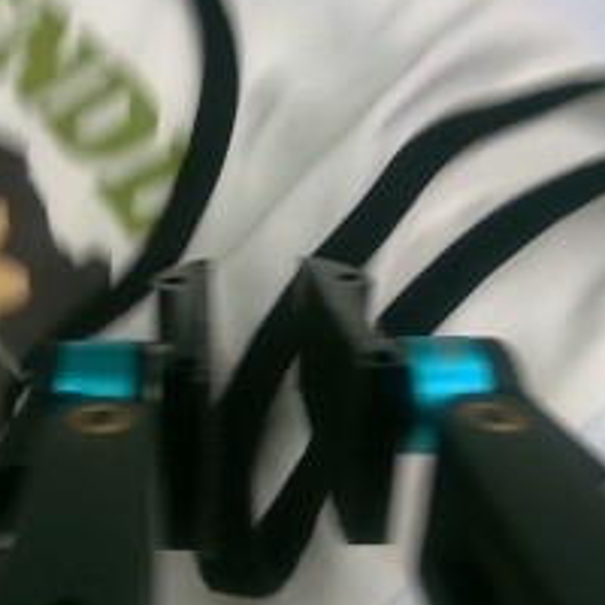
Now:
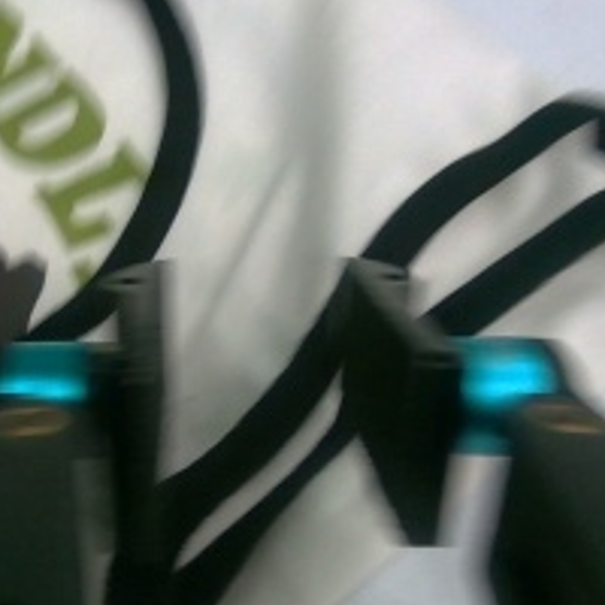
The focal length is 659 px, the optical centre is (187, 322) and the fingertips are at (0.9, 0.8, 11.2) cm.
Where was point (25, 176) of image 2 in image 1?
[84, 169]
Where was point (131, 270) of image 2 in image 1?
[175, 269]
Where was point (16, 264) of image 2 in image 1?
[83, 260]
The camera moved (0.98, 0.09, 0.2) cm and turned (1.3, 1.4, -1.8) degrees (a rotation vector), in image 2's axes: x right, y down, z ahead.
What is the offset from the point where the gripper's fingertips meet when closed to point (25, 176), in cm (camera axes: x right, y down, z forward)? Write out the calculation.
In image 1: (84, 169)
Lens distortion: small
With the camera's turn undone = (84, 169) rotated by (-1.3, -1.4, 1.8) degrees = (73, 181)
Parallax in x = 73 - 25 = 48 px
Pixels from centre = 73 - 187 = -114 px
Depth = (focal length * move right - pixels from centre * move ahead) / parallax = (659 * 0.98 - (-114) * 0.2) / 48 = (645.82 - (-22.8)) / 48 = 668.62 / 48 = 13.9 cm
Right of the camera = (x - centre x) * depth / focal length = (25 - 187) * 13.9 / 659 = -3.4 cm
Down from the camera = (y - centre y) * depth / focal length = (176 - 322) * 13.9 / 659 = -3.1 cm
Offset = (right, down, depth) - fingertips = (-3.4, -3.1, 13.9) - (0.9, 0.8, 11.2) = (-4.3, -3.9, 2.7) cm
Between the fingers? no
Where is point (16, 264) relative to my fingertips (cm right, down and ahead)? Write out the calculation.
In image 1: (83, 260)
Lens distortion: small
With the camera's turn undone = (83, 260) rotated by (-1.3, -1.4, 1.8) degrees = (68, 271)
Parallax in x = 68 - 16 = 52 px
Pixels from centre = 68 - 187 = -119 px
Depth = (focal length * move right - pixels from centre * move ahead) / parallax = (659 * 0.98 - (-119) * 0.2) / 52 = (645.82 - (-23.8)) / 52 = 669.62 / 52 = 12.9 cm
Right of the camera = (x - centre x) * depth / focal length = (16 - 187) * 12.9 / 659 = -3.3 cm
Down from the camera = (y - centre y) * depth / focal length = (264 - 322) * 12.9 / 659 = -1.1 cm
Offset = (right, down, depth) - fingertips = (-3.3, -1.1, 12.9) - (0.9, 0.8, 11.2) = (-4.2, -1.9, 1.7) cm
Between the fingers? no
